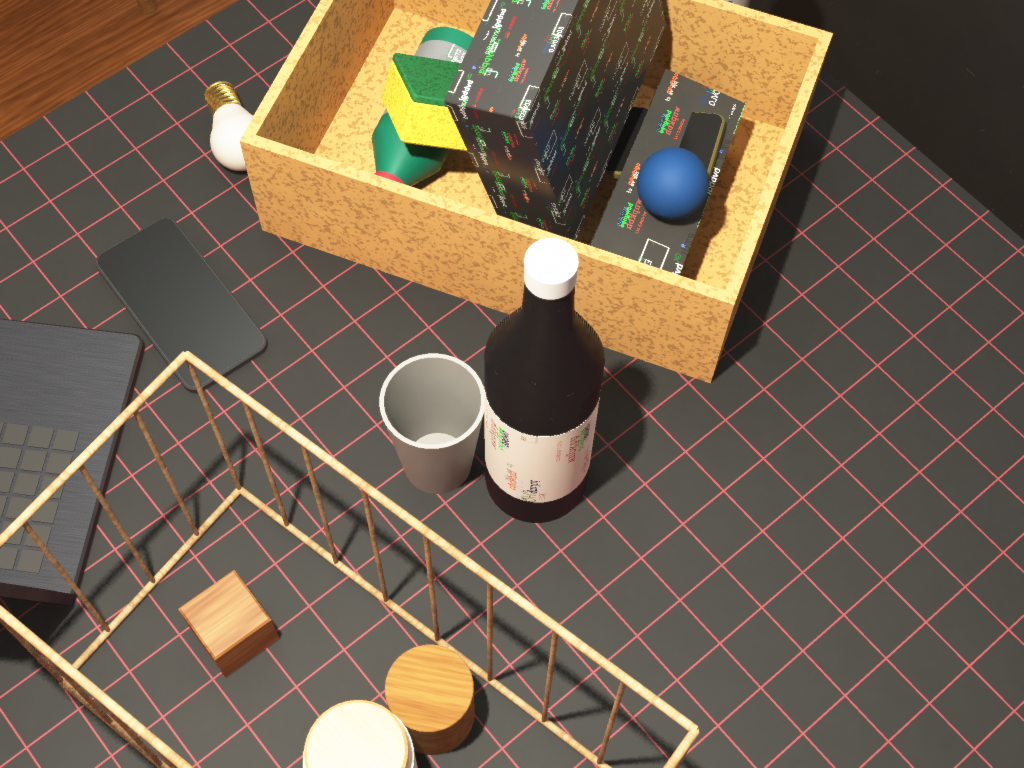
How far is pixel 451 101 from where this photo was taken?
93.6 cm

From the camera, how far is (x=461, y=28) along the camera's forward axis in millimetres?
1259

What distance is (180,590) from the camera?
1.027 m

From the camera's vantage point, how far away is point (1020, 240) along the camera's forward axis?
1.171 meters

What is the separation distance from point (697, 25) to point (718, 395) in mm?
297

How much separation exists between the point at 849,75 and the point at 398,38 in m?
0.645

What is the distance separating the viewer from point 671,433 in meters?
1.088

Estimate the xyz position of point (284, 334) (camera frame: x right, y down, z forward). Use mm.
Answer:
(-177, -39, 1123)

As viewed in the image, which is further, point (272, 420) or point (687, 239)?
point (687, 239)

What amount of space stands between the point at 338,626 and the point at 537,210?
328mm

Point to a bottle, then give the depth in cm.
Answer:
[542,392], 87.8 cm

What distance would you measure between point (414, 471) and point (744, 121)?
43.4cm

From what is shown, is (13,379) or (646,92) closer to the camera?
(13,379)

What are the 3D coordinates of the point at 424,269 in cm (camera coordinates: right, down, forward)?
(-6.8, -8.9, 112.2)

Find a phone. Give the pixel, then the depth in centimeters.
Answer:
(180, 301), 112.5 centimeters

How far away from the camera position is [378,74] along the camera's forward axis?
4.054 feet

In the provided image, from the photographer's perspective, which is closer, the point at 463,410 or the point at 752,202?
the point at 463,410

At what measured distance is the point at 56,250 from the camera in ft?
3.788

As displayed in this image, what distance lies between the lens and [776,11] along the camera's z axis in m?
1.708
